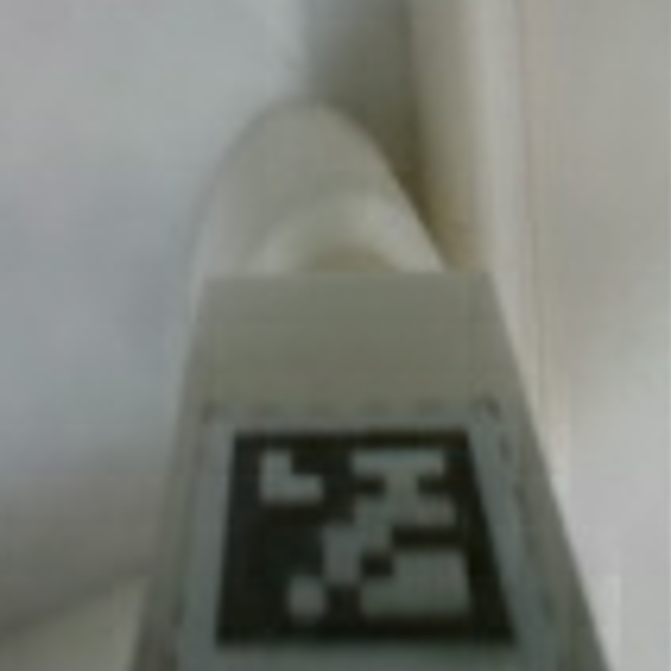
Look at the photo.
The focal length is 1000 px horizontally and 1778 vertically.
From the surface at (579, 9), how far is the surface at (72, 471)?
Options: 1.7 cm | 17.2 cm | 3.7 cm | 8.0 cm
8.0 cm

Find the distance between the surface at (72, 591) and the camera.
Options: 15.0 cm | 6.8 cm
15.0 cm

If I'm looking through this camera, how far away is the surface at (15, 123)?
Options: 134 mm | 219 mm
134 mm

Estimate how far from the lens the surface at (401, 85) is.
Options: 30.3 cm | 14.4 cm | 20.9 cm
14.4 cm

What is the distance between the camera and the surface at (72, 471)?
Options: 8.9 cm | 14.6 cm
14.6 cm

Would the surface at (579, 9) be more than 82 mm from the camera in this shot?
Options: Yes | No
Yes

